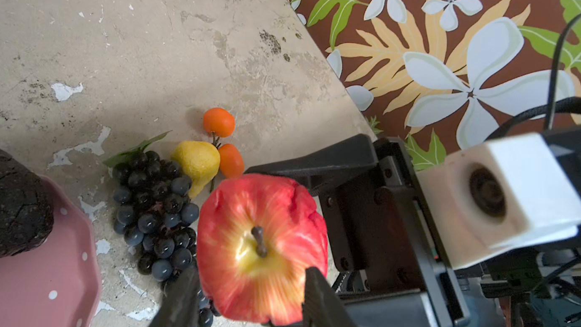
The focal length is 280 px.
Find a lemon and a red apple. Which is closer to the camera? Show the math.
Lemon: pixel (195, 154), depth ≈ 31.1 cm
Red apple: pixel (262, 238), depth ≈ 12.3 cm
Compare the depths: 12.3 < 31.1
Closer: red apple
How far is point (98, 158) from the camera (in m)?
0.30
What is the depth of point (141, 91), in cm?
36.4
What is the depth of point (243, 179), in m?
0.14
